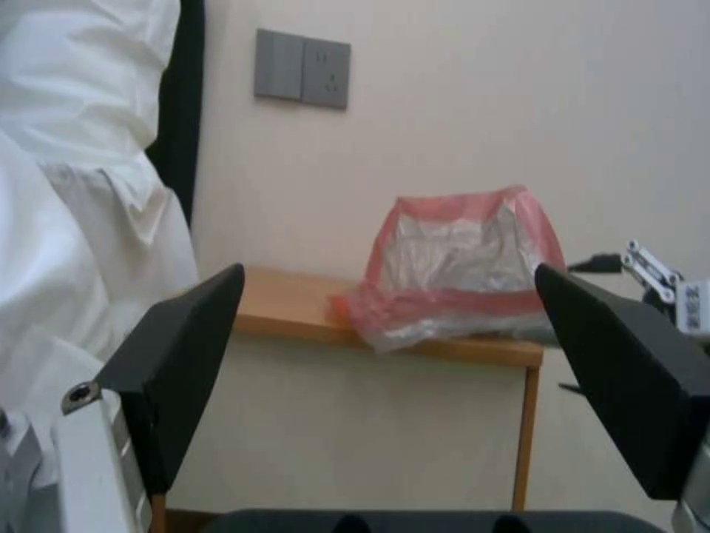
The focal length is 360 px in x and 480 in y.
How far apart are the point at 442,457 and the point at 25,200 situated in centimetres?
36.7

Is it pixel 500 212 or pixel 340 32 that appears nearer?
pixel 500 212

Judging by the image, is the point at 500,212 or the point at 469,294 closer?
the point at 469,294

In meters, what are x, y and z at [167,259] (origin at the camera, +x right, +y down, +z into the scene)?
(-0.277, -0.009, 0.530)

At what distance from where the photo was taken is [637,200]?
71.9cm

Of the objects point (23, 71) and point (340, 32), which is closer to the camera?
point (23, 71)

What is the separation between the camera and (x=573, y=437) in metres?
0.741

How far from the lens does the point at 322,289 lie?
0.557 m

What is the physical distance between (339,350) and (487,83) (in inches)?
21.22

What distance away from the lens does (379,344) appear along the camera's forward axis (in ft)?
1.026

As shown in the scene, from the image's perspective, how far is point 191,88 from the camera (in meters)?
0.641

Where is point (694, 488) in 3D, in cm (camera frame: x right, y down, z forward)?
(6.3, 3.1, 6.8)

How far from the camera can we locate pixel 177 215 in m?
0.598

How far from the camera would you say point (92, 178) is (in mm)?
383

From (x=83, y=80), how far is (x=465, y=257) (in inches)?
18.71

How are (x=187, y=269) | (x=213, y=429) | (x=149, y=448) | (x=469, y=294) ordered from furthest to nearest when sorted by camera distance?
(x=187, y=269)
(x=213, y=429)
(x=469, y=294)
(x=149, y=448)

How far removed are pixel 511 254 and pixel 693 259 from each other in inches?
25.49

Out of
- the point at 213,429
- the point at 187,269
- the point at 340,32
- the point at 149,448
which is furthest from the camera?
the point at 340,32

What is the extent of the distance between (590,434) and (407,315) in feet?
2.163

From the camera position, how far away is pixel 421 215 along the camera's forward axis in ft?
1.497

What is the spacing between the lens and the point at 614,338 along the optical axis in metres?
0.086

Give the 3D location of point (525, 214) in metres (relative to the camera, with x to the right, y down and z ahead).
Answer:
(0.169, -0.040, 0.362)

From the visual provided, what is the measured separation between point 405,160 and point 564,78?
33.4cm
